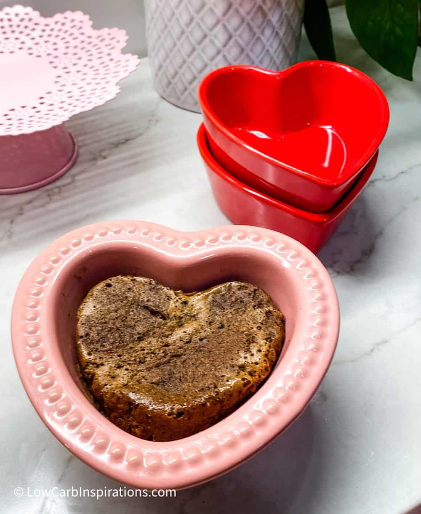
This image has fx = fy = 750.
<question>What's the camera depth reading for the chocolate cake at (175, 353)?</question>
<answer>Depth: 30.0 cm.</answer>
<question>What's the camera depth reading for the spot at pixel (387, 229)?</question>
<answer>Depth: 41.7 cm.</answer>
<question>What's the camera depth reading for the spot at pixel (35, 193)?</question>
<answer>Depth: 43.4 cm.</answer>
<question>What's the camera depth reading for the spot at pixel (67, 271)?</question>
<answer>Depth: 30.9 cm.</answer>
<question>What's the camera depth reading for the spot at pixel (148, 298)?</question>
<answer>Depth: 31.9 cm.</answer>
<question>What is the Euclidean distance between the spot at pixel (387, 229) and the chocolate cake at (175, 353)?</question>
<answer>roughly 17.1 cm</answer>
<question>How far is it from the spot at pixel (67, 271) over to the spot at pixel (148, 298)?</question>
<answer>The distance is about 3.6 cm.</answer>
